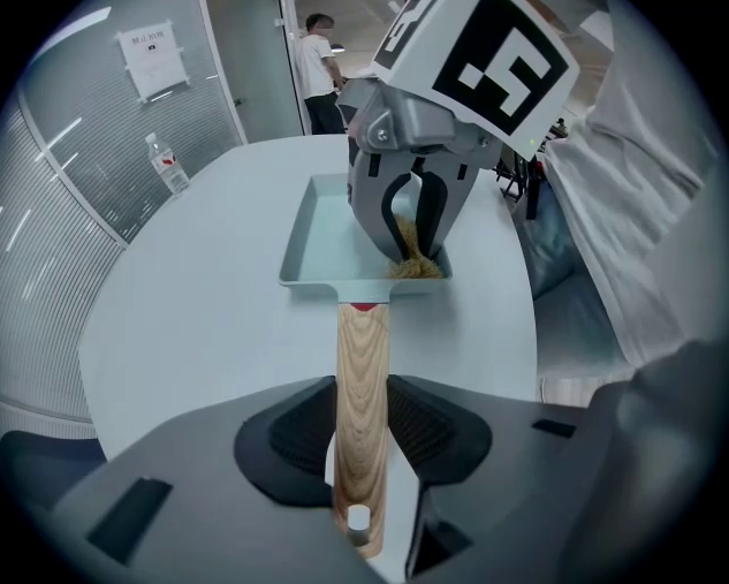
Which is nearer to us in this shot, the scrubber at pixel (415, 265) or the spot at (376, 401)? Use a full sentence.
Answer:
Weighing the scrubber at pixel (415, 265) against the spot at (376, 401) for camera distance, the nearer is the spot at (376, 401).
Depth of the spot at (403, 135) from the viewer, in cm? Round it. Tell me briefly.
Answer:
Measured from the camera, the spot at (403, 135) is 6cm away.
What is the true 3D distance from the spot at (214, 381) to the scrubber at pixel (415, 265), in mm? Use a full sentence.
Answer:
The segment joining the spot at (214, 381) and the scrubber at pixel (415, 265) has a length of 236mm.
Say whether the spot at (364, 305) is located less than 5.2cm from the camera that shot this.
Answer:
no
